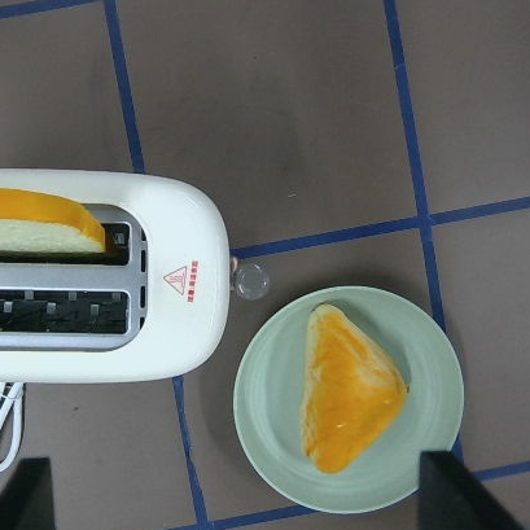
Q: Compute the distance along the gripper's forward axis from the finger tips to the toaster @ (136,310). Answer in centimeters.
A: For the fingertips to be even with the toaster @ (136,310), the arm must advance 20.6cm.
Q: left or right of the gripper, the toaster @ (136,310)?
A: Horizontally, the toaster @ (136,310) is offset from the gripper to the left.
